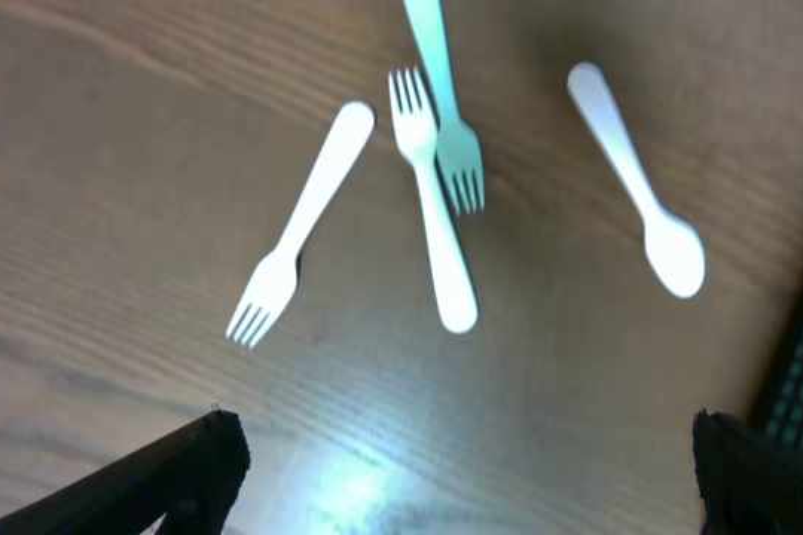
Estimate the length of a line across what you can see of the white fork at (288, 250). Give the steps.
Real size ≈ 16.7 cm
Endpoints: (242, 344), (363, 102)
Size in pixels = √((363 - 242)² + (344 - 102)²) = 271 px
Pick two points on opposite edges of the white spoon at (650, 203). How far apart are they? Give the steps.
Real size ≈ 16.1 cm
Endpoints: (581, 64), (695, 293)
Size in pixels = √((695 - 581)² + (293 - 64)²) = 256 px
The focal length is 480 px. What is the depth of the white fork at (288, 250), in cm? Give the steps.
Distance from the camera = focal length × real size / size in pixels = 480 × 16.7 / 271 = 29.6 cm
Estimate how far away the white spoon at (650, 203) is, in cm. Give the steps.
Distance from the camera = focal length × real size / size in pixels = 480 × 16.1 / 256 = 30.2 cm
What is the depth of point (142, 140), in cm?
29.9
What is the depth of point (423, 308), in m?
0.297
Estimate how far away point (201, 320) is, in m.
0.293
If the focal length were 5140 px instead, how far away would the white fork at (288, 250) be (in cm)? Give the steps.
Distance from the camera = focal length × real size / size in pixels = 5140 × 16.7 / 271 = 316.7 cm
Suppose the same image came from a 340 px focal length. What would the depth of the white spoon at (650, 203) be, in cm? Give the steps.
Distance from the camera = focal length × real size / size in pixels = 340 × 16.1 / 256 = 21.4 cm
